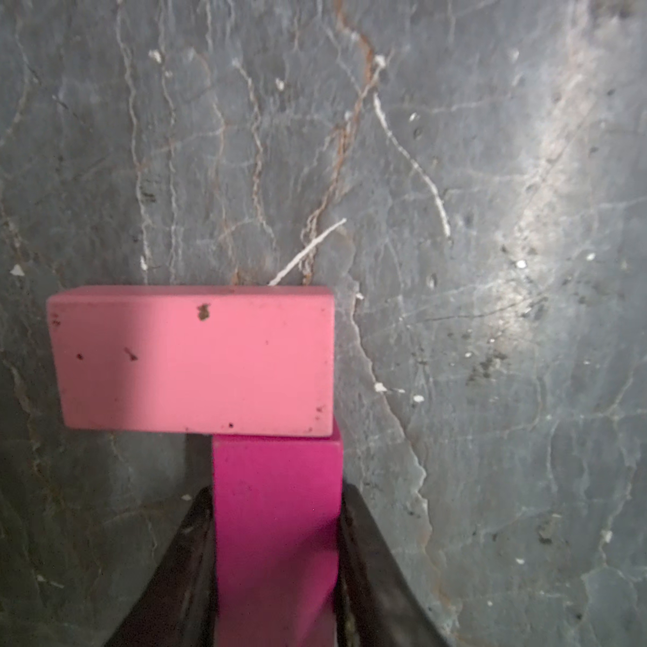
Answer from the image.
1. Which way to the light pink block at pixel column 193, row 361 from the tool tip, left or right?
That's left.
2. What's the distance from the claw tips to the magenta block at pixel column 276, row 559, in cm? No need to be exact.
About 2 cm.
